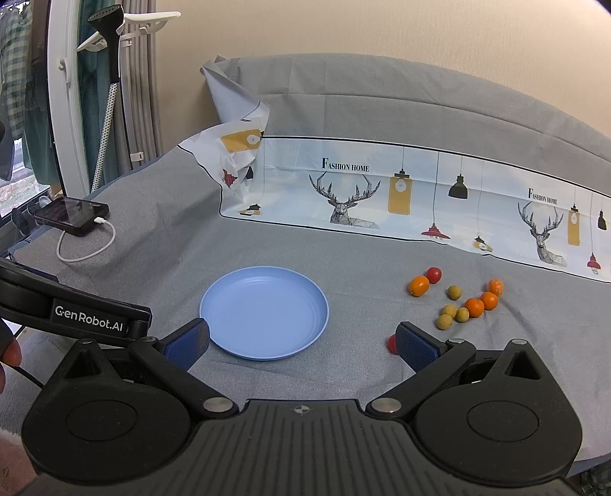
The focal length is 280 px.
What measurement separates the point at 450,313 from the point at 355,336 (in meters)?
0.172

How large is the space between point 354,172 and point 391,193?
4.40 inches

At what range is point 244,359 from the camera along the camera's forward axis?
36.6 centimetres

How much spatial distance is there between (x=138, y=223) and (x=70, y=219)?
12.3 centimetres

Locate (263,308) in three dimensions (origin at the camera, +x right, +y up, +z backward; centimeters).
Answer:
(-6.4, -8.4, -44.5)

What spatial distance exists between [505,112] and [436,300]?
57.6 centimetres

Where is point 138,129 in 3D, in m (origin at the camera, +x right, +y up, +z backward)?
(-0.621, 0.472, -0.872)

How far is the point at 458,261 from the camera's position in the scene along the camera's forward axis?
1.881ft

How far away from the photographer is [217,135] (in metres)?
0.671

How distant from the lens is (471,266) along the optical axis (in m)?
0.558

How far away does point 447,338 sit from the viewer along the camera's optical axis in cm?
40.1

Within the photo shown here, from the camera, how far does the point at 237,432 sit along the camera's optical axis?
0.157ft

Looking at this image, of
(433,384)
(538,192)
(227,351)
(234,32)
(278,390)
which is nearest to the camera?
(433,384)

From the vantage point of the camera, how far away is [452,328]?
0.418 m

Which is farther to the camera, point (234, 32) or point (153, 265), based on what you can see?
point (234, 32)

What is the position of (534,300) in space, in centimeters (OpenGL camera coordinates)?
(49.2, -9.6, -46.0)

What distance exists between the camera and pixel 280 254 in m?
0.578

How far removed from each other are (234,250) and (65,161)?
0.887 meters

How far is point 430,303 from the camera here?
47.3 centimetres

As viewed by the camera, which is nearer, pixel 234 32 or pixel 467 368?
pixel 467 368

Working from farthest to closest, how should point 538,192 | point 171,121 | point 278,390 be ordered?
point 171,121
point 538,192
point 278,390

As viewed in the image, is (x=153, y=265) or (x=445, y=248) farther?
(x=445, y=248)

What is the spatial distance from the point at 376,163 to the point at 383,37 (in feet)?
1.411
